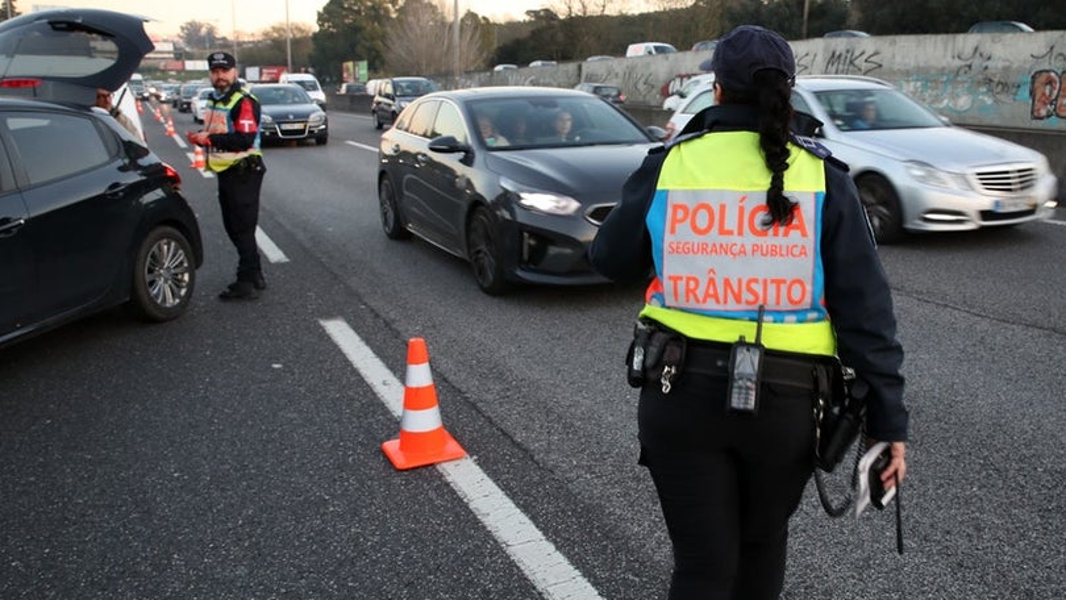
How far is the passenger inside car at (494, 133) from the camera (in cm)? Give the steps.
Opposite edges: (479, 117), (503, 147)
Real size ≈ 32.5 cm
Size in the image = √((503 − 479)² + (147 − 117)²) = 38 px
Focal length ≈ 910 px
Distance = focal length × real size ÷ size in the image = 910 × 32.5 ÷ 38 = 778.3 cm
